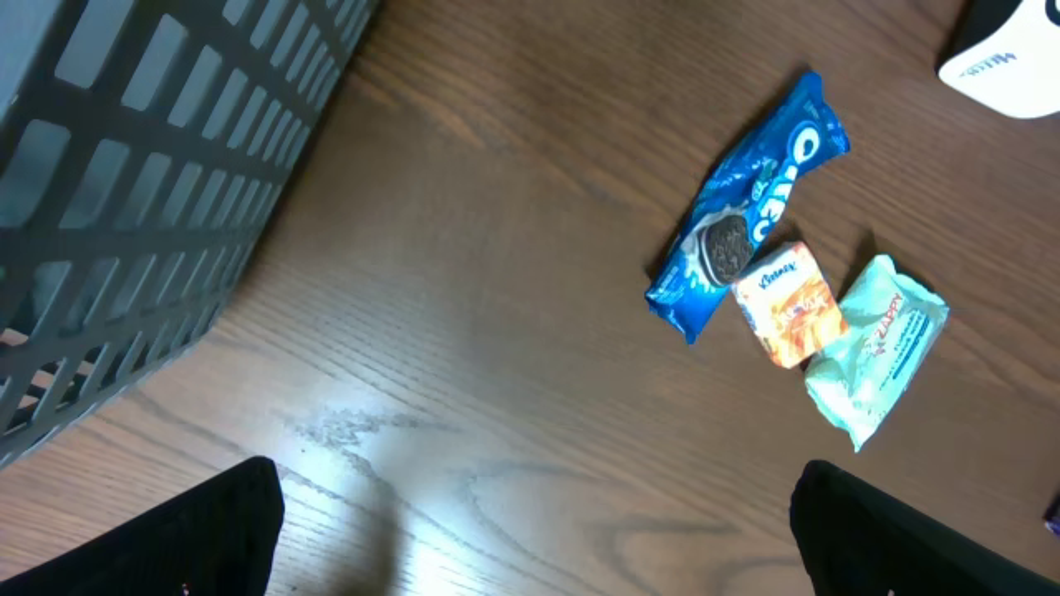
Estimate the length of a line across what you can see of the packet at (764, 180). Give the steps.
Physical size ≈ 17.4 cm
Endpoints: (658, 313), (826, 104)
Size in pixels = √((826 − 658)² + (313 − 104)²) = 268 px
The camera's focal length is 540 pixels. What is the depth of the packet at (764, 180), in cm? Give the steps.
Depth = focal length × physical size ÷ size in pixels = 540 × 17.4 ÷ 268 = 35.1 cm
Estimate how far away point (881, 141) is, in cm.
38.6
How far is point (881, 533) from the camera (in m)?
0.072
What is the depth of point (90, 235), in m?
0.155
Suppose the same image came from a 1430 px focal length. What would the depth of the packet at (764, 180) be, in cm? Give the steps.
Depth = focal length × physical size ÷ size in pixels = 1430 × 17.4 ÷ 268 = 92.8 cm
